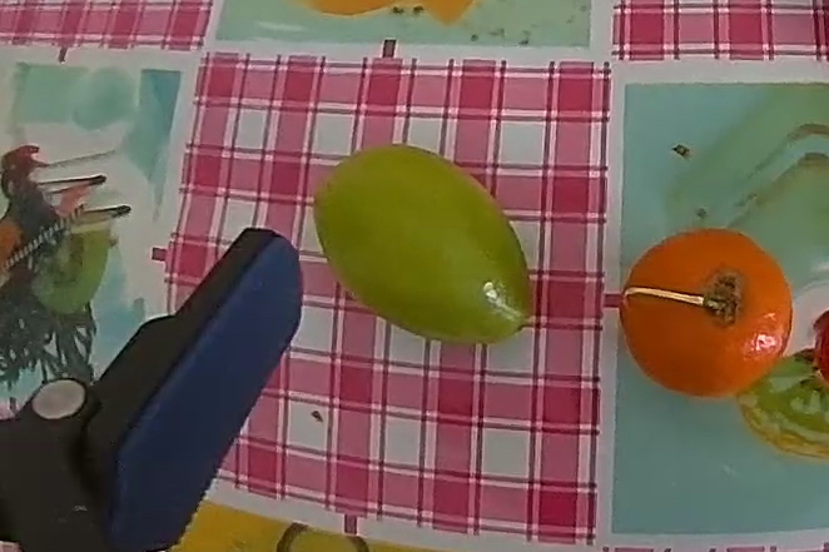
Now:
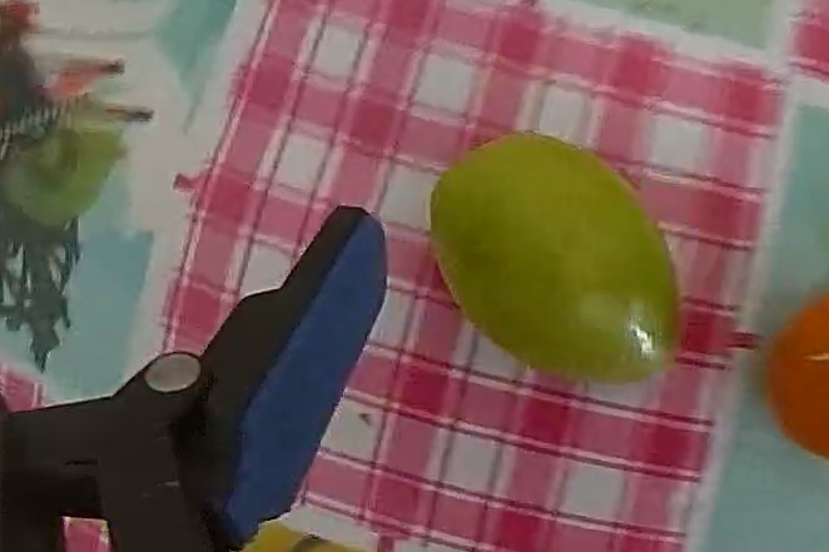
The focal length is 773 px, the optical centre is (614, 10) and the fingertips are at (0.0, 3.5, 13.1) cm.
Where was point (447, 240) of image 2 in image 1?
[333, 255]
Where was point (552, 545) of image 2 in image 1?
[482, 506]
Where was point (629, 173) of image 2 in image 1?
[482, 174]
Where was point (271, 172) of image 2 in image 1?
[218, 232]
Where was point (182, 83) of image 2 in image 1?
[147, 180]
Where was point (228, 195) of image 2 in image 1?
[191, 258]
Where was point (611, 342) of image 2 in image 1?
[476, 316]
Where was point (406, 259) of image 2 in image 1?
[323, 279]
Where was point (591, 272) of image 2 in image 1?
[448, 258]
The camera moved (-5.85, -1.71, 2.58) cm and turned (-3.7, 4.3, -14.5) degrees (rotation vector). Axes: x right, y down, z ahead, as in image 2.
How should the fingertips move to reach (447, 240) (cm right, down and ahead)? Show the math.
Same point in image 1: (333, 255)
Lens distortion: too large to triangulate
Estimated depth ~ 13.3 cm
Right of the camera ~ -3.0 cm
Down from the camera ~ 4.2 cm
Offset = (right, down, depth) - fingertips = (-3.0, 4.2, 13.3) - (0.0, 3.5, 13.1) = (-3.0, 0.7, 0.2) cm
If I closed now, would that point be between the fingertips? maybe
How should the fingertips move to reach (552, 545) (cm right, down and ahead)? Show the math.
Same point in image 1: (482, 506)
Lens distortion: too large to triangulate
Estimated depth ~ 13.5 cm
Right of the camera ~ -1.3 cm
Down from the camera ~ 11.3 cm
Offset = (right, down, depth) - fingertips = (-1.3, 11.3, 13.5) - (0.0, 3.5, 13.1) = (-1.3, 7.8, 0.4) cm
If I closed now, would that point be between the fingertips? no
